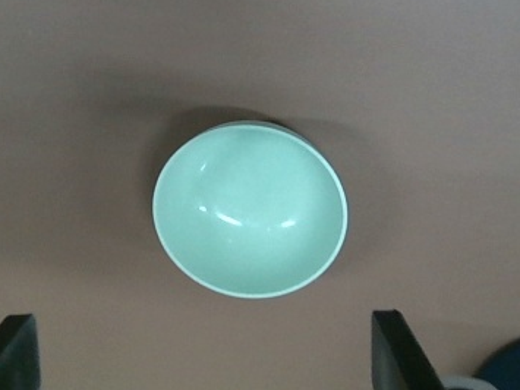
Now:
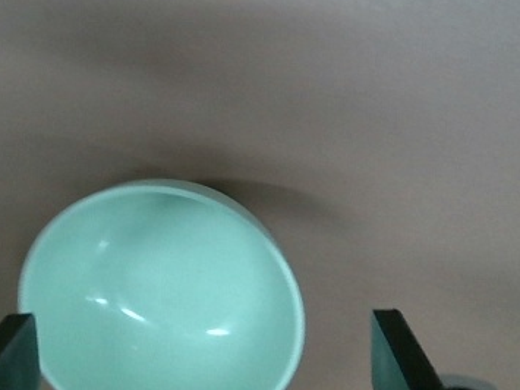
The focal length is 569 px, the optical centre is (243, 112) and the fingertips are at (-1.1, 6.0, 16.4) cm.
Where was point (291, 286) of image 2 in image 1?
[339, 185]
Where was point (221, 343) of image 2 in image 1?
[289, 232]
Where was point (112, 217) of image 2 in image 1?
[206, 151]
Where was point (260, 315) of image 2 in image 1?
[315, 211]
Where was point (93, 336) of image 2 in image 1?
[200, 234]
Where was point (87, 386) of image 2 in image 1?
[200, 266]
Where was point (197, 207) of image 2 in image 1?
[265, 138]
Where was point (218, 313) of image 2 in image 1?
[286, 212]
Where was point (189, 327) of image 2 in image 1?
[265, 223]
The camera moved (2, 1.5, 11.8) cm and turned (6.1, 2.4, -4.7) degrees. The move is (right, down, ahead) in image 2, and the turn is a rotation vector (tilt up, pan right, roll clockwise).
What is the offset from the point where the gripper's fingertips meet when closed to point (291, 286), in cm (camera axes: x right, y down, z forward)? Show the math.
Same point in image 1: (339, 185)
Lens distortion: small
With the camera's turn undone = (339, 185) rotated by (-6.1, -2.4, 4.7) degrees = (307, 254)
Shift in y = 254 - 286 = -32 px
Pixels from centre = 254 - 112 = 142 px
Depth = (focal length * move down - pixels from centre * move ahead) / shift = (569 * 1.5 - 142 * 11.8) / (-32) = (853.5 - 1675.6) / (-32) = -822.1 / (-32) = 25.7 cm
Right of the camera = (x - centre x) * depth / focal length = (291 - 243) * 25.7 / 569 = 2.2 cm
Down from the camera = (y - centre y) * depth / focal length = (286 - 112) * 25.7 / 569 = 7.9 cm
Offset = (right, down, depth) - fingertips = (2.2, 7.9, 25.7) - (-1.1, 6.0, 16.4) = (3.3, 1.9, 9.3) cm
If I closed now, would that point be between the fingertips? no
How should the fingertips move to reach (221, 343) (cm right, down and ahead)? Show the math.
Same point in image 1: (289, 232)
Lens distortion: small
With the camera's turn undone = (289, 232) rotated by (-6.1, -2.4, 4.7) degrees = (253, 299)
Shift in y = 299 - 343 = -44 px
Pixels from centre = 299 - 112 = 187 px
Depth = (focal length * move down - pixels from centre * move ahead) / shift = (569 * 1.5 - 187 * 11.8) / (-44) = (853.5 - 2206.6) / (-44) = -1353.1 / (-44) = 30.8 cm
Right of the camera = (x - centre x) * depth / focal length = (221 - 243) * 30.8 / 569 = -1.2 cm
Down from the camera = (y - centre y) * depth / focal length = (343 - 112) * 30.8 / 569 = 12.5 cm
Offset = (right, down, depth) - fingertips = (-1.2, 12.5, 30.8) - (-1.1, 6.0, 16.4) = (-0.1, 6.5, 14.4) cm
If I closed now, would that point be between the fingertips? no
